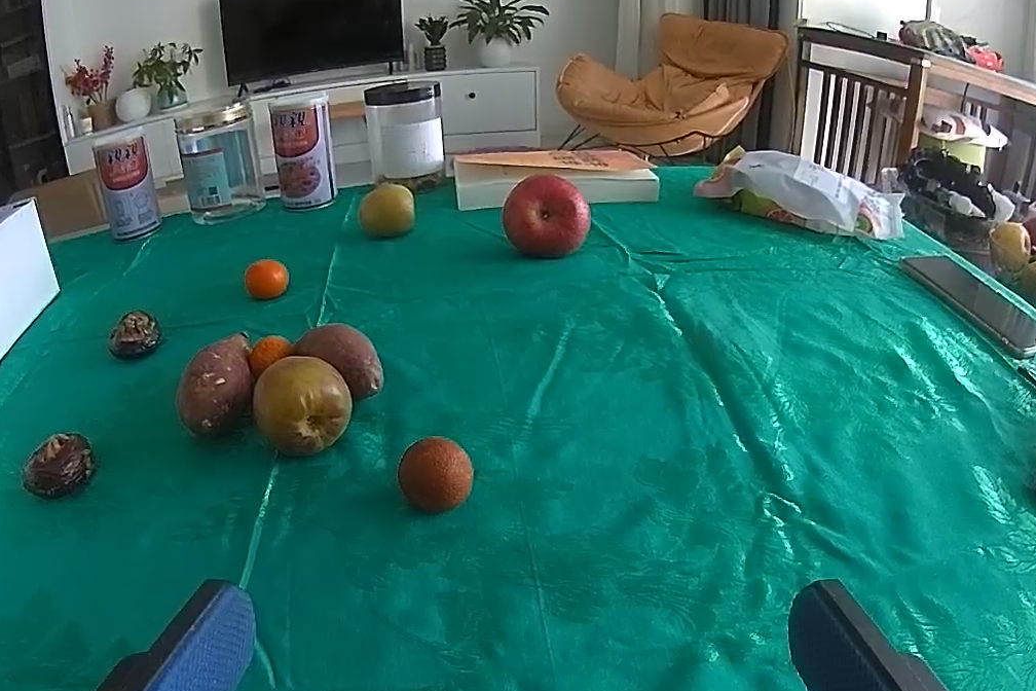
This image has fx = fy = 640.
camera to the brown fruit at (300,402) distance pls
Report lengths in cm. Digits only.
28.3
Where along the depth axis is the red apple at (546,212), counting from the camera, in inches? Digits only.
18.6
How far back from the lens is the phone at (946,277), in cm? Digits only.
47.2
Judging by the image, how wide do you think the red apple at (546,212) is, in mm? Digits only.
68
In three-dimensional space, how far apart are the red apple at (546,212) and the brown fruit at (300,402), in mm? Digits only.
268
